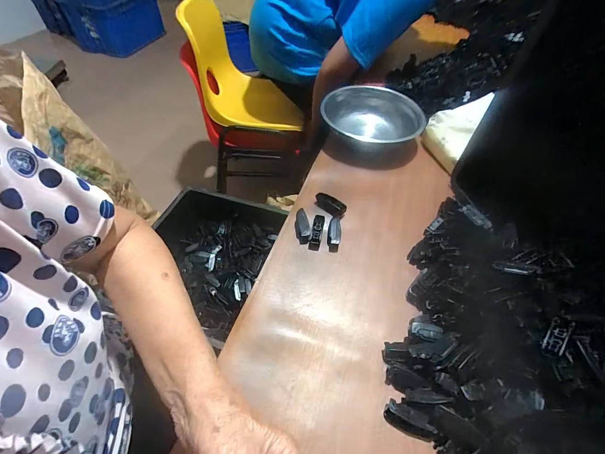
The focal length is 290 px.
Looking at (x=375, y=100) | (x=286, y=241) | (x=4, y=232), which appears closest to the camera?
(x=4, y=232)

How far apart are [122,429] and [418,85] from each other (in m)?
0.895

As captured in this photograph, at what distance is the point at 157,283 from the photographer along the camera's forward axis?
0.290 m

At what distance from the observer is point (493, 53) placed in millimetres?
880

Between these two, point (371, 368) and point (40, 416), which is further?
point (371, 368)

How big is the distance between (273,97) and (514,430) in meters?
1.171

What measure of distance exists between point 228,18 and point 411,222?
2.265m

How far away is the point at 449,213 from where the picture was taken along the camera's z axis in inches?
18.96

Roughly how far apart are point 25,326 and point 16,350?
0.016 metres

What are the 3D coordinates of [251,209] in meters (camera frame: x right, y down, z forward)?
(-0.160, -0.054, 0.920)

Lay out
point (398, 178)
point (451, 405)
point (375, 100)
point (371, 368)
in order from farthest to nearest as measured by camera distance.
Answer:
1. point (375, 100)
2. point (398, 178)
3. point (371, 368)
4. point (451, 405)

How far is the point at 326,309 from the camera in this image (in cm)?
38.6

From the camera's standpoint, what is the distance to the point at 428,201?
507 millimetres

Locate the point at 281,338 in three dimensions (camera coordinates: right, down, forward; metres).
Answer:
(-0.026, 0.136, 0.359)

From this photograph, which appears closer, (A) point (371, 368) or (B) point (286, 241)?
(A) point (371, 368)

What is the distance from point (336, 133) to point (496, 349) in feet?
1.462

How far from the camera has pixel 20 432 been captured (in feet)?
0.653

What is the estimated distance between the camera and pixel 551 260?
1.196 feet

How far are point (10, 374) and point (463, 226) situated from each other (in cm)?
51.1

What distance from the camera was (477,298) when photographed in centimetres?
33.8

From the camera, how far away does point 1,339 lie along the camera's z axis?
0.639 ft

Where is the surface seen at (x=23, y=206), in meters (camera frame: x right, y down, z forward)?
(-0.198, -0.015, 0.209)

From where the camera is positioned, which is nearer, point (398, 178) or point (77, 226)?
point (77, 226)
